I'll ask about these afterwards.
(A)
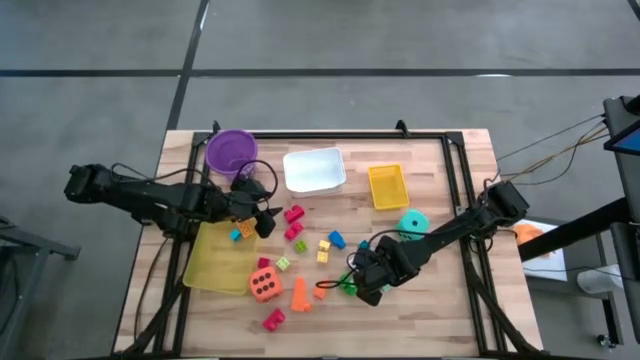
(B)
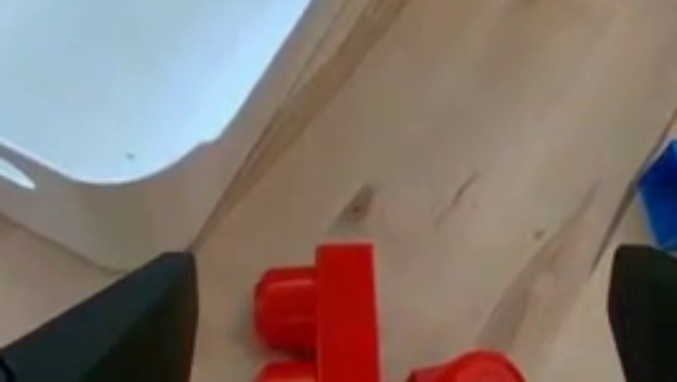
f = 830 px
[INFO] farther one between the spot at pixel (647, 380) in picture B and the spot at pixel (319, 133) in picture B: the spot at pixel (319, 133) in picture B
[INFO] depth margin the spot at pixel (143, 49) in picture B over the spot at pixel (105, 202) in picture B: 103 mm
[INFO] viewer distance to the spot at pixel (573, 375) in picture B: 287 mm
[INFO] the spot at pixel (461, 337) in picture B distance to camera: 289 mm
